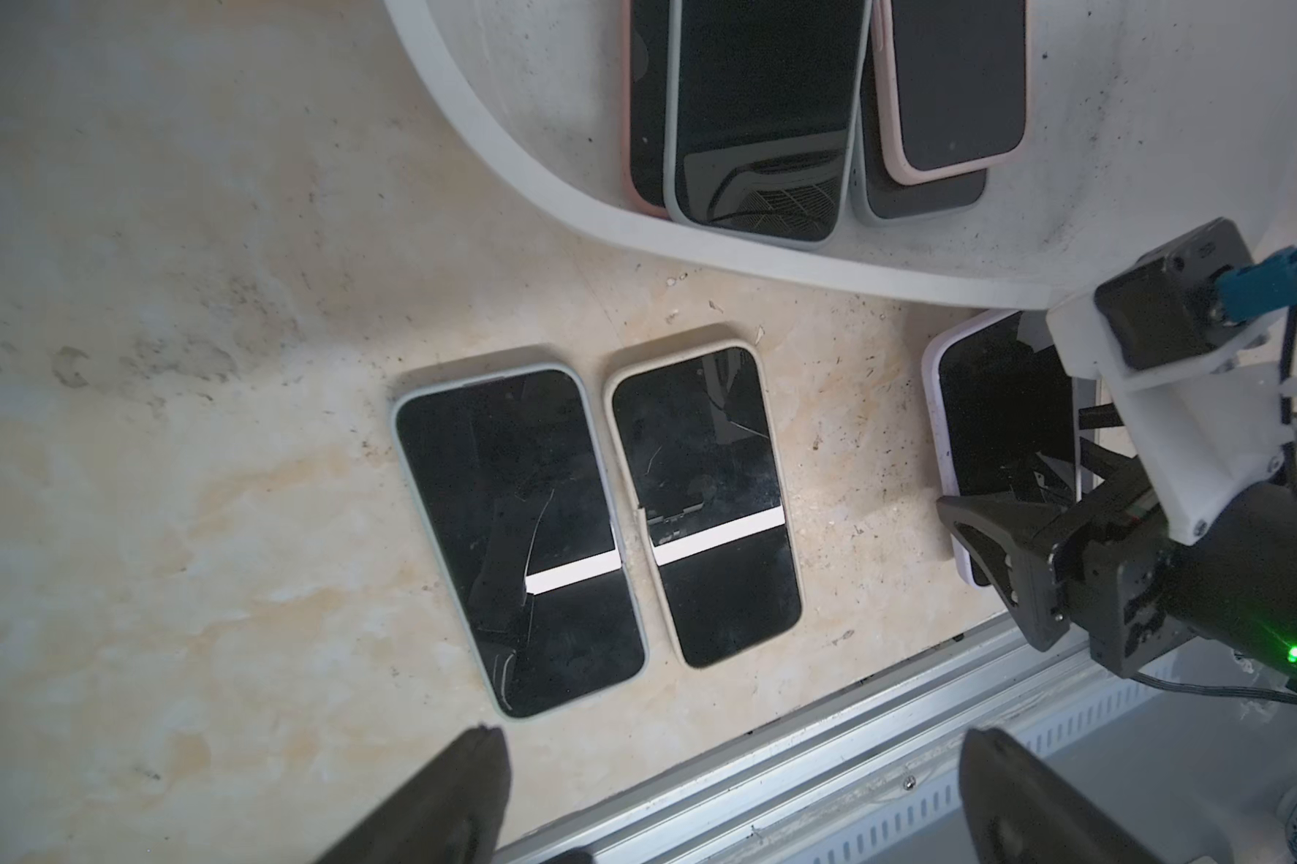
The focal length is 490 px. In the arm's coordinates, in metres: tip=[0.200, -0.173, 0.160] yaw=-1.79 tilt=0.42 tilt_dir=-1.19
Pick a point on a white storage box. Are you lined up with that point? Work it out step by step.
White storage box: at (1177, 93)
Spot straight below the gripper: (609, 508)
Error right in the image ≈ 0.280 m
Error up in the image ≈ 0.178 m
Image right, in the arm's axes = (cos(yaw), sin(yaw)) = (cos(-1.79), sin(-1.79)) = (-0.217, -0.976)
Image up, in the arm's axes = (-sin(yaw), cos(yaw)) = (0.976, -0.217)
Move = error right · image right + error up · image up = 0.280 · (-0.217, -0.976) + 0.178 · (0.976, -0.217) = (0.113, -0.312) m
Target = tip + move = (0.200, -0.173) + (0.113, -0.312) = (0.313, -0.485) m
Distance to move = √(0.113² + (-0.312)²) = 0.332 m
Lined up (within 0.02 m)? 0.332 ≥ 0.02, so no
